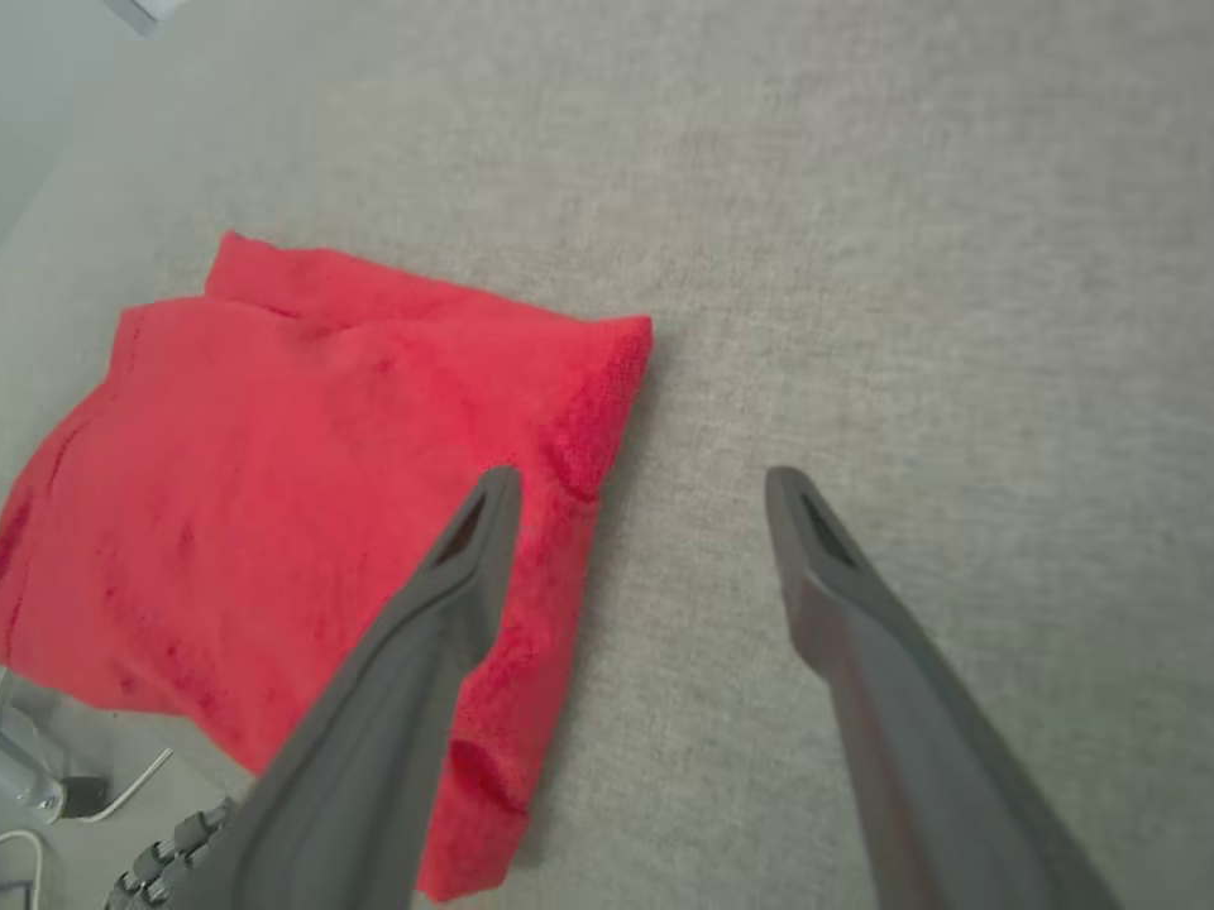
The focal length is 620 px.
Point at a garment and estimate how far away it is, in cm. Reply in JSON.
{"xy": [312, 479], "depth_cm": 17.0}
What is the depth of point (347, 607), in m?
0.158
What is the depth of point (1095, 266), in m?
0.131
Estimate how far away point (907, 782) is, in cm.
6.1
